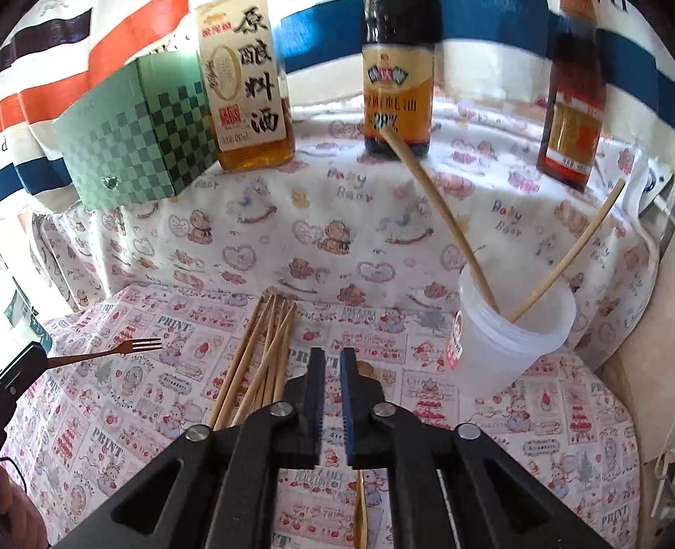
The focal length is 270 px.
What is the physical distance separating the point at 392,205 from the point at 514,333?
4.99 inches

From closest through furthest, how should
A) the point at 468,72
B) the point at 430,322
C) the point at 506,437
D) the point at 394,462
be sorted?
the point at 394,462
the point at 468,72
the point at 506,437
the point at 430,322

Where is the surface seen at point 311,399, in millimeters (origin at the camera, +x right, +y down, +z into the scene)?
(-8, 42, 84)

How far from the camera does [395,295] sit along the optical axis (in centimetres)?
26.6

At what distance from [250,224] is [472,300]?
19.0 centimetres

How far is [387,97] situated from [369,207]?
91 millimetres

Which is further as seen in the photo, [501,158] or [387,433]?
[501,158]

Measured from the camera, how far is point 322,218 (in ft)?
0.720

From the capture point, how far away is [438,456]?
5.9 centimetres

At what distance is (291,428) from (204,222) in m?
0.217

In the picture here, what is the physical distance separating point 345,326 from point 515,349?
0.166 meters

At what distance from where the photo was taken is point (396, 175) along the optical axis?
19.1 centimetres

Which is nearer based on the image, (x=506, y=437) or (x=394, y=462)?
(x=394, y=462)

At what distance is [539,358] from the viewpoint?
0.218m

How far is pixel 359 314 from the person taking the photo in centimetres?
27.9

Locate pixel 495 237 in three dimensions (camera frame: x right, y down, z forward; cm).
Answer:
(13.0, -3.1, 19.8)

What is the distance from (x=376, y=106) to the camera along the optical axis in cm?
18.6

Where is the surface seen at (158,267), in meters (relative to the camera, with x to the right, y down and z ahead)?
(-0.224, -0.011, 0.290)

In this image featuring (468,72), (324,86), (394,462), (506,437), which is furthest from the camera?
(324,86)

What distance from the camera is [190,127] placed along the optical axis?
19.5cm

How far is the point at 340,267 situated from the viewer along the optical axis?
25.4 centimetres

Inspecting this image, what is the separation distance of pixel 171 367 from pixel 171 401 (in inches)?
1.59

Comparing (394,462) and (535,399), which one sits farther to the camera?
(535,399)
